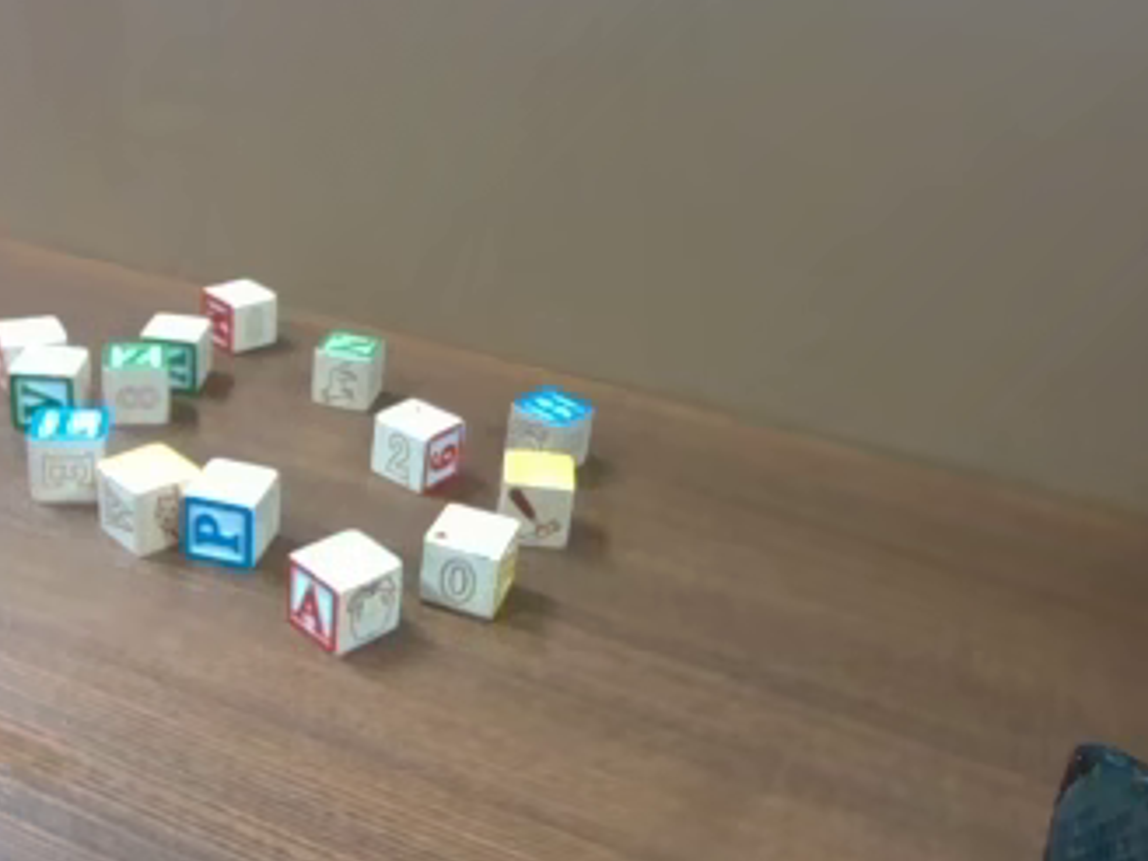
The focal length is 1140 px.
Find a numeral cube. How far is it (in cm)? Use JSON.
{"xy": [348, 575], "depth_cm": 39.8}
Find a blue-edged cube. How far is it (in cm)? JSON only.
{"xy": [68, 435], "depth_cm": 46.6}
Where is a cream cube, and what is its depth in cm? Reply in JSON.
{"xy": [470, 547], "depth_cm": 42.3}
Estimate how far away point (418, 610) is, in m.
0.432
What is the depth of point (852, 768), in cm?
37.9
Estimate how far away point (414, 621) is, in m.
0.427
